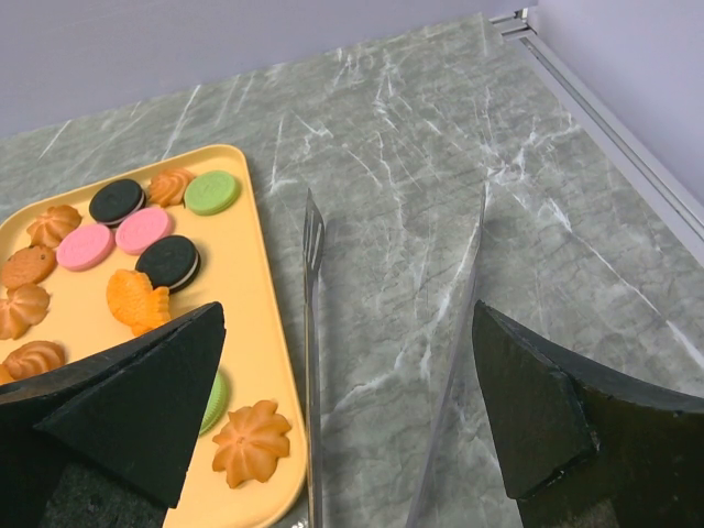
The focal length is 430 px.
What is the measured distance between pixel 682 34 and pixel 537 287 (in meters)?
0.217

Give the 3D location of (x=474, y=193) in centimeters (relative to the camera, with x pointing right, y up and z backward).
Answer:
(8.6, 5.2, -32.4)

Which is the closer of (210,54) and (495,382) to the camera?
(495,382)

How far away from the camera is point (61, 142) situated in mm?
454

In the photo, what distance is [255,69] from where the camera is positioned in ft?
1.580

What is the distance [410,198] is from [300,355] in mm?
145

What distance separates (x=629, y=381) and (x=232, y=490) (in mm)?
207

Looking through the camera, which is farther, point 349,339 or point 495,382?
point 349,339

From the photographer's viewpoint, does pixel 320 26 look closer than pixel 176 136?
No

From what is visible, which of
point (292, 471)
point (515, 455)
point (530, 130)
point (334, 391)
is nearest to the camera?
point (515, 455)

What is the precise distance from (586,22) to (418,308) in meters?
0.334

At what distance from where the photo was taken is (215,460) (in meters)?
0.227

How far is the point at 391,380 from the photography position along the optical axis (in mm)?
249

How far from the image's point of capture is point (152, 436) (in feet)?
0.332

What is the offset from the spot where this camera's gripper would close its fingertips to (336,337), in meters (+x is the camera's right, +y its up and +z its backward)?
(-0.010, -0.029, -0.121)

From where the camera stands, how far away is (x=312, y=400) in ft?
0.806

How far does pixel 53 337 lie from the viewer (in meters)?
0.299

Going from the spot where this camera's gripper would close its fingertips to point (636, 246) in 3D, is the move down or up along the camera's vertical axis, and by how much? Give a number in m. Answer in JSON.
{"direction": "up", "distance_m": 0.028}

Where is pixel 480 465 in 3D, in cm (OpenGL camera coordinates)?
(6.0, -10.3, -21.6)

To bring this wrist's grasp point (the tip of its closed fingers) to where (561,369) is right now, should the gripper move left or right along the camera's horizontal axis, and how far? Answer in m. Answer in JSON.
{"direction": "right", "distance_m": 0.047}

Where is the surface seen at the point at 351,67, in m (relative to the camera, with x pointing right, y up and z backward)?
(-0.009, 0.205, -0.453)

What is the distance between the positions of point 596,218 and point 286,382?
23.3 centimetres

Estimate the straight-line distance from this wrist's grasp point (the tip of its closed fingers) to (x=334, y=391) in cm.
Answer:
11.6

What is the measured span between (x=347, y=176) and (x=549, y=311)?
18.7cm

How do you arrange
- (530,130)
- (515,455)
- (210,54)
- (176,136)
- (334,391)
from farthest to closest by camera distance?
(210,54), (176,136), (530,130), (334,391), (515,455)

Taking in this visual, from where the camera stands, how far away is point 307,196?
1.136 feet

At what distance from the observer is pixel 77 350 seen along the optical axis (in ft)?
0.948
